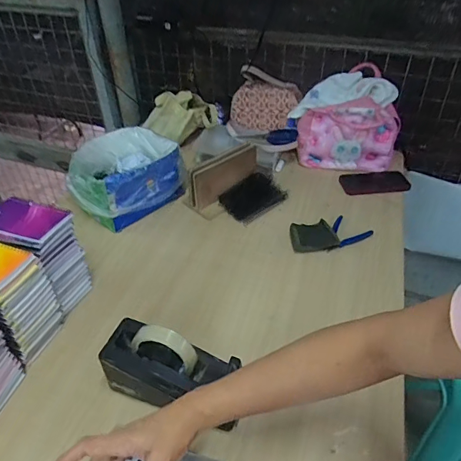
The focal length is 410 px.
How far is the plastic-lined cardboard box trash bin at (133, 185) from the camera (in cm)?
95.6
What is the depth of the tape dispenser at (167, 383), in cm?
58.4
